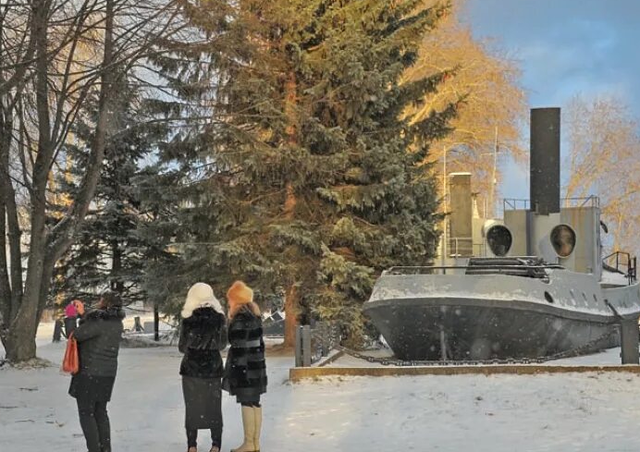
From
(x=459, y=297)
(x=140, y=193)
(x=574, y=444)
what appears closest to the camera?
(x=574, y=444)

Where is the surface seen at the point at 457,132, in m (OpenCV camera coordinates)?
(6.32, -4.30, 36.40)

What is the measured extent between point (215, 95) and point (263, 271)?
4521mm

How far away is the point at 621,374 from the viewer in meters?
11.6

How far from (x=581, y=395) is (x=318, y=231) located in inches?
358

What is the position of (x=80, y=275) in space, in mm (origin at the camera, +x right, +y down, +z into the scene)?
(-7660, 1600, 25025)

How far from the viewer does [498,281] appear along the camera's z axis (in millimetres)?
13904

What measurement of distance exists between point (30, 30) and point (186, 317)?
717cm

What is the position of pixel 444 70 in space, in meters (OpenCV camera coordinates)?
(3.36, -4.20, 21.37)

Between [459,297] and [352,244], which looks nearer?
[459,297]

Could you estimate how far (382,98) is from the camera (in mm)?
18614

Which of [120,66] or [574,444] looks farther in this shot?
[120,66]

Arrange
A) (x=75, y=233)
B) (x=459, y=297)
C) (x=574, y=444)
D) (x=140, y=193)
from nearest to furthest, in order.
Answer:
(x=574, y=444), (x=459, y=297), (x=75, y=233), (x=140, y=193)

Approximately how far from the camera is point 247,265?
17.8 m

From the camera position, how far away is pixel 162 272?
20133mm

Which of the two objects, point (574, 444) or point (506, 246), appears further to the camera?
point (506, 246)

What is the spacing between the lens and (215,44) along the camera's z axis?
1643 centimetres

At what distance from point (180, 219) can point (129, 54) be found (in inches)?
226

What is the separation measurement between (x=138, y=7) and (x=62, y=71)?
3.75 meters

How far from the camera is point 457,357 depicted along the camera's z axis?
14455mm

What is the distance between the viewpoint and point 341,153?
59.4ft

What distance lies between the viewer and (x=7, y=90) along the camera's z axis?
1178cm

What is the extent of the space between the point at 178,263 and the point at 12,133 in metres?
5.81
